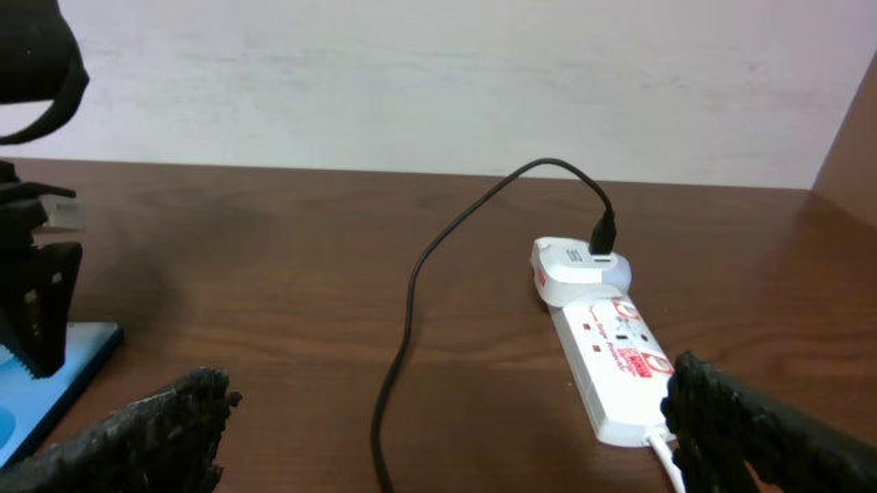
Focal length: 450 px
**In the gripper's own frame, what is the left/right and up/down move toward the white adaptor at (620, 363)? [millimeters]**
right 123mm, down 123mm

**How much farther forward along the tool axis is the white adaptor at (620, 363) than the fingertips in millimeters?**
~164mm

